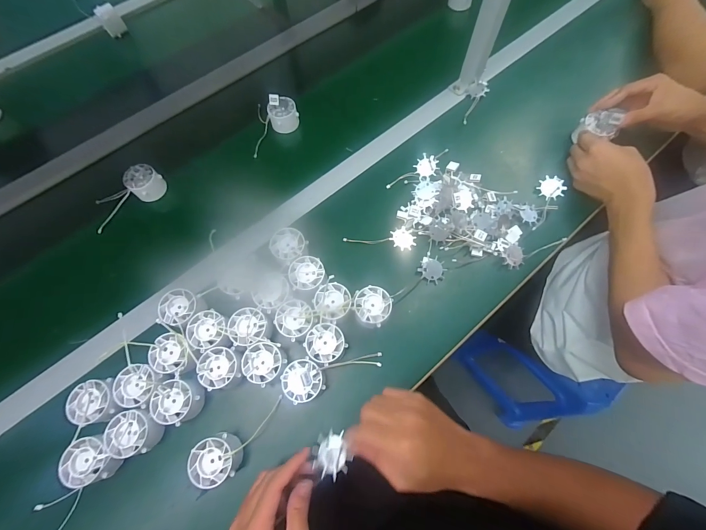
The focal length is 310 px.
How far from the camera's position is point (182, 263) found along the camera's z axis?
62.8cm

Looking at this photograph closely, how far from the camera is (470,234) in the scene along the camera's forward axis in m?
0.456

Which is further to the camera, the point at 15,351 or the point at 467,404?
the point at 467,404

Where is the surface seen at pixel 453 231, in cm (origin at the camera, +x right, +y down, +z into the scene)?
(15.1, -5.0, 46.6)

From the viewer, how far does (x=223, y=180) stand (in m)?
0.632

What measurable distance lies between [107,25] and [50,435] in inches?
29.99

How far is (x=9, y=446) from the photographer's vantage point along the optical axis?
404 mm

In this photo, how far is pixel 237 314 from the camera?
409 mm

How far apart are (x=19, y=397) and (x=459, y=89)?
2.691 ft

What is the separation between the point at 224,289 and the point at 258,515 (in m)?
0.256

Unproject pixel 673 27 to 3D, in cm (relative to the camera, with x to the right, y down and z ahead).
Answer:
(56.7, -42.0, 55.2)

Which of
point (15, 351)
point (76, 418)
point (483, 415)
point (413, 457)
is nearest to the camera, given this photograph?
point (413, 457)

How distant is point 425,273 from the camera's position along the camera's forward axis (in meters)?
0.451

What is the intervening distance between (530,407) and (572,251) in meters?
0.478

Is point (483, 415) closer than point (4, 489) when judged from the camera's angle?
No

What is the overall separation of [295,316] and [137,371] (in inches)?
7.92

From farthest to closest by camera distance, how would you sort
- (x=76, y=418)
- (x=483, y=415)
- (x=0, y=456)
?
(x=483, y=415) → (x=0, y=456) → (x=76, y=418)

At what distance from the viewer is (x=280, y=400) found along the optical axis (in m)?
0.400

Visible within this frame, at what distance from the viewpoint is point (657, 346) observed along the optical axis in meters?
0.322

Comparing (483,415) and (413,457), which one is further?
(483,415)

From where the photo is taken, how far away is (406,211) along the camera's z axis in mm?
483

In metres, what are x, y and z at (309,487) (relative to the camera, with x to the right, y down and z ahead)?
(-0.043, 0.214, 0.299)

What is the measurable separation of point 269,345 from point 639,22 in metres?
0.958
